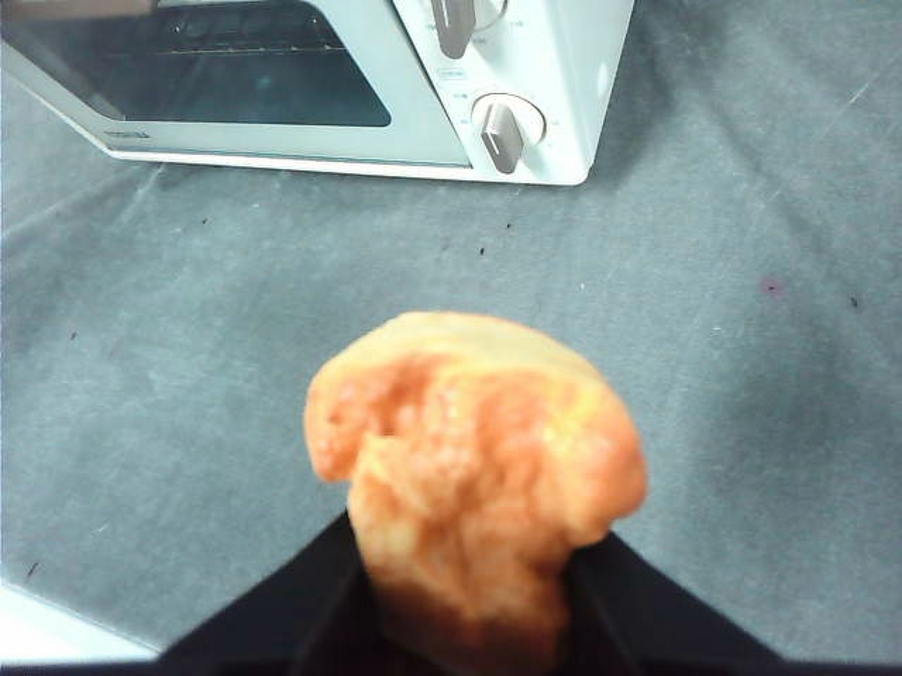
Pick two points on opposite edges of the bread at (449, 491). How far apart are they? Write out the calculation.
Physical size ≈ 4.7 cm
Edges: (387, 609), (536, 331)
Apparent size = sqrt((536 - 387)^2 + (609 - 331)^2) = 315 px
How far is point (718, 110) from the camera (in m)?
0.361
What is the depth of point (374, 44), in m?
0.283
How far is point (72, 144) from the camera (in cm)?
54.4
